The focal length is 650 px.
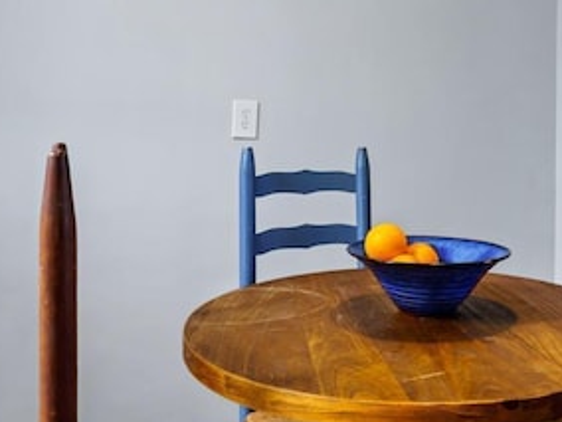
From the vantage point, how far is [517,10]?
2808mm

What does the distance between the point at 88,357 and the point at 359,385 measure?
5.13ft

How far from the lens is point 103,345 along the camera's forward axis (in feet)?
7.27

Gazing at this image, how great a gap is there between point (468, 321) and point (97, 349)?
1.45 metres

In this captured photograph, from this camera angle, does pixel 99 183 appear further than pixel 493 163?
No

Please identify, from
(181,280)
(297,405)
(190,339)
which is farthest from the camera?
(181,280)

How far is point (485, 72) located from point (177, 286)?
158 cm

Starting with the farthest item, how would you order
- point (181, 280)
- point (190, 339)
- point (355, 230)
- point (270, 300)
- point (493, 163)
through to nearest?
point (493, 163)
point (181, 280)
point (355, 230)
point (270, 300)
point (190, 339)

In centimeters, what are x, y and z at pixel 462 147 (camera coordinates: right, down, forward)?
(79, -27, 271)

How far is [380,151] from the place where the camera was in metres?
2.54

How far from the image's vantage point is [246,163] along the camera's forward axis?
174 centimetres

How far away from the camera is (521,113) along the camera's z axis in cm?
285

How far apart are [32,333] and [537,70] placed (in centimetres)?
230

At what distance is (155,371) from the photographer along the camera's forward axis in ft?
7.52

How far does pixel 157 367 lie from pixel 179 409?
0.17 m

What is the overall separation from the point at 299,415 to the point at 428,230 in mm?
1949

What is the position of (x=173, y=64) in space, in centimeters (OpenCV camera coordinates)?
(-34, -48, 223)

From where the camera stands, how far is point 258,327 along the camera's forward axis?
110cm

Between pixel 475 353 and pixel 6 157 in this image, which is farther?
pixel 6 157

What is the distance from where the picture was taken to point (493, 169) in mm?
2788

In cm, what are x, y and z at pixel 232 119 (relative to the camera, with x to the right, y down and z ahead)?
(-16, -32, 231)

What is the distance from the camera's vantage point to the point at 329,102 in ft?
8.02

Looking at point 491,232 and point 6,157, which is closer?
point 6,157
